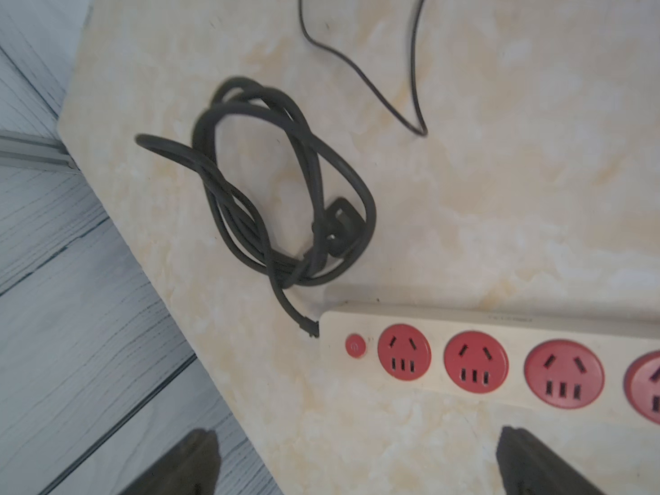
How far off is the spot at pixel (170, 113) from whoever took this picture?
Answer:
Approximately 13 inches.
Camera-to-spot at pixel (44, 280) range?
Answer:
The spot at pixel (44, 280) sits about 13 inches away.
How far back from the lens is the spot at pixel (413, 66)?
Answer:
Its depth is about 8 inches.
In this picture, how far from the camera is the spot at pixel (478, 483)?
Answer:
It's roughly 8 inches from the lens.
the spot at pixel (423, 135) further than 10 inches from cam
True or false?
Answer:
false
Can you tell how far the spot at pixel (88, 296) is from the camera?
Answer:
14 inches.
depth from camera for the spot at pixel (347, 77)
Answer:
Around 9 inches.
